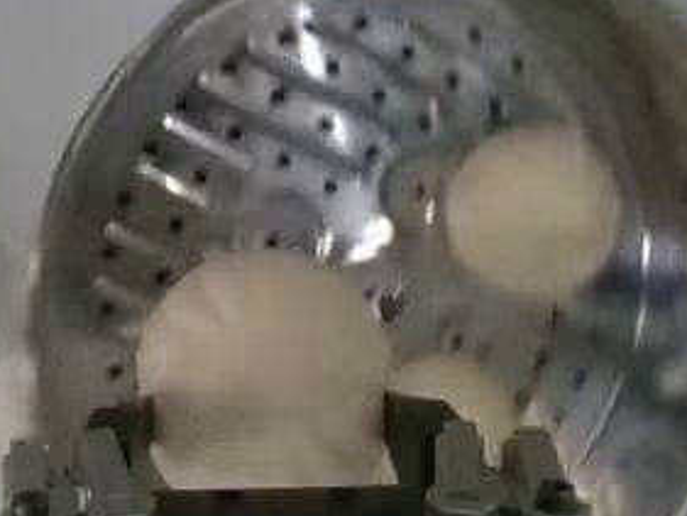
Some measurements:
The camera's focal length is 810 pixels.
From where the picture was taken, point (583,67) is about 371 mm away.
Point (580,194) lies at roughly 355 mm from the camera.
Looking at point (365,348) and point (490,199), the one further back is point (490,199).
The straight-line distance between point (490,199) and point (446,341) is 70 mm.
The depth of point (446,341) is 381 mm.
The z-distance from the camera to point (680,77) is 346 mm.
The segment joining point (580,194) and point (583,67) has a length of 60 mm.
